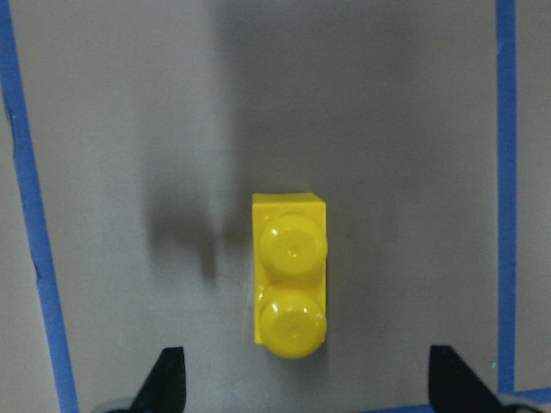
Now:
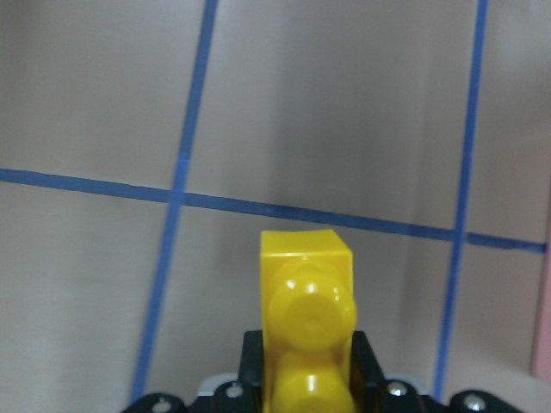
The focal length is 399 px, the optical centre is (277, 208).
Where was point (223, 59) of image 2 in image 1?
out of view
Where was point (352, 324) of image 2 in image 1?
moved
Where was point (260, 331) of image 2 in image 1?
moved
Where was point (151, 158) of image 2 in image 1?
out of view
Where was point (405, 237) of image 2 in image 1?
out of view
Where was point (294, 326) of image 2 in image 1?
moved
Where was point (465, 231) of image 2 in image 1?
out of view
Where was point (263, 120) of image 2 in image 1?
out of view
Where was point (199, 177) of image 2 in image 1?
out of view
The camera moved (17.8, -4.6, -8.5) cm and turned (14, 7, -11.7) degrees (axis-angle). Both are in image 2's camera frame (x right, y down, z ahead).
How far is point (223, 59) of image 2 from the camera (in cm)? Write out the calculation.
In image 1: out of view, so can't triangulate
Depth by eye ≈ 31.5 cm
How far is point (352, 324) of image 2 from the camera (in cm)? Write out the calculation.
In image 1: it moved, so can't triangulate
Depth by eye ≈ 12.6 cm
